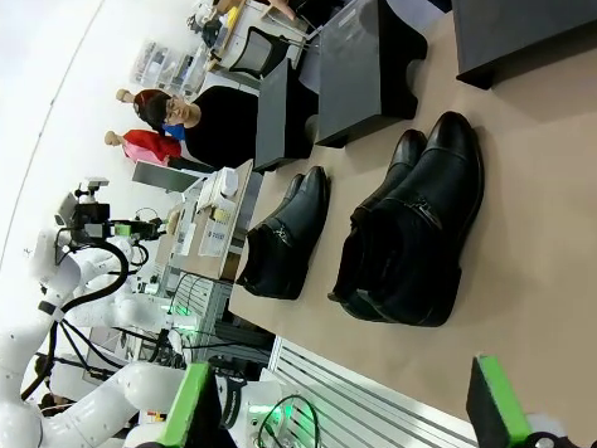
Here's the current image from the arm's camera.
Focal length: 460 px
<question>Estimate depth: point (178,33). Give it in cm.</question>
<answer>Around 570.6cm.</answer>
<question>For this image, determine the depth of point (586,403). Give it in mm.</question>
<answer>Around 298mm.</answer>
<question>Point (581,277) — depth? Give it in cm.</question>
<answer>Around 34.5cm.</answer>
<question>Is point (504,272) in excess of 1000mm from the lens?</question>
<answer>Nope.</answer>
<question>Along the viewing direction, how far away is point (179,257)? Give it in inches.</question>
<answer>Around 116.9in.</answer>
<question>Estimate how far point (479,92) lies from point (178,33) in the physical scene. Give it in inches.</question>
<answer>Around 236.1in.</answer>
